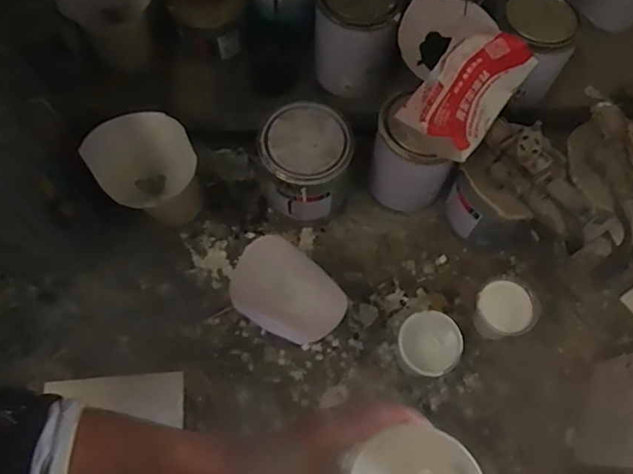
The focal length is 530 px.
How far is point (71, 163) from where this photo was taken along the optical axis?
1.871ft

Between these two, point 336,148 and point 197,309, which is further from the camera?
point 197,309

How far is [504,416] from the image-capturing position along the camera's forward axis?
0.618 m

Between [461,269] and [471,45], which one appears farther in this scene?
[461,269]

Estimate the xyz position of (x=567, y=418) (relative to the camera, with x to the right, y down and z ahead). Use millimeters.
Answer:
(292, 211, 609)

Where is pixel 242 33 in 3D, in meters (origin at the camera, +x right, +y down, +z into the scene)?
(-0.093, -0.258, 0.670)

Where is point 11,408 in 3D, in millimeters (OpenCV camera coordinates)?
(-216, 122, 401)

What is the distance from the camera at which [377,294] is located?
67.1 centimetres

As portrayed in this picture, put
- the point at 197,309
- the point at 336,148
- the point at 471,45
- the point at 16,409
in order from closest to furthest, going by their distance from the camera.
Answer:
the point at 16,409, the point at 471,45, the point at 336,148, the point at 197,309

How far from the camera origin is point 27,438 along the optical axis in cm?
39.2

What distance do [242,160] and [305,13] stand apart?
0.209 m

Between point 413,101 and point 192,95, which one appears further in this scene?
point 192,95

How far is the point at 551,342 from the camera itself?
65.0 cm

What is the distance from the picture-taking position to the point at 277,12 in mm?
691

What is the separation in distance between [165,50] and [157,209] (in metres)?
0.208

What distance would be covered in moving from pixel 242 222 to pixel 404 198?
8.43 inches

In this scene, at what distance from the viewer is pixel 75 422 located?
41.7cm

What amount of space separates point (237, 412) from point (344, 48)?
1.473ft

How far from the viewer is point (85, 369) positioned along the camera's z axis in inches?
24.83

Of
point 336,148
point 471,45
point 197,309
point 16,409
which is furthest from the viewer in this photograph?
point 197,309

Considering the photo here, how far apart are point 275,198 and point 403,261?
0.606 ft

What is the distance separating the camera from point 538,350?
649mm

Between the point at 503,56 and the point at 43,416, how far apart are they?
522 millimetres
